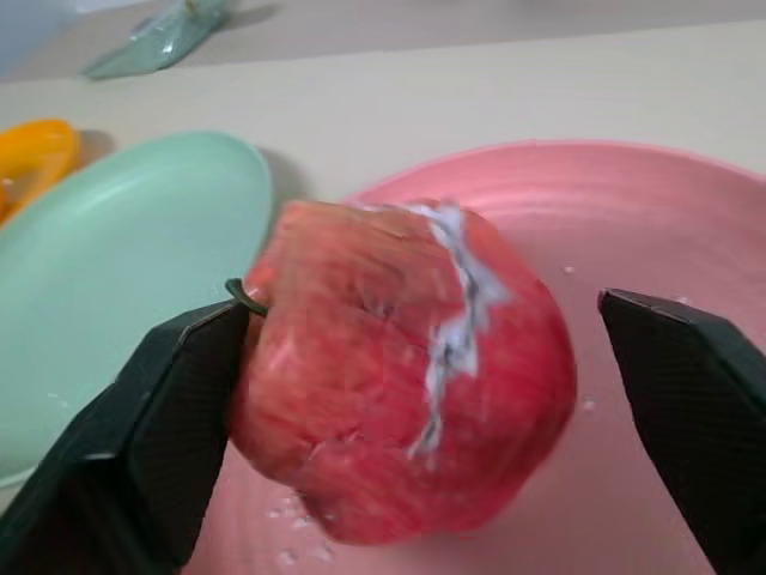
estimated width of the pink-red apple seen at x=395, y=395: 6.1 cm
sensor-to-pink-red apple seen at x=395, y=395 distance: 8.2 cm
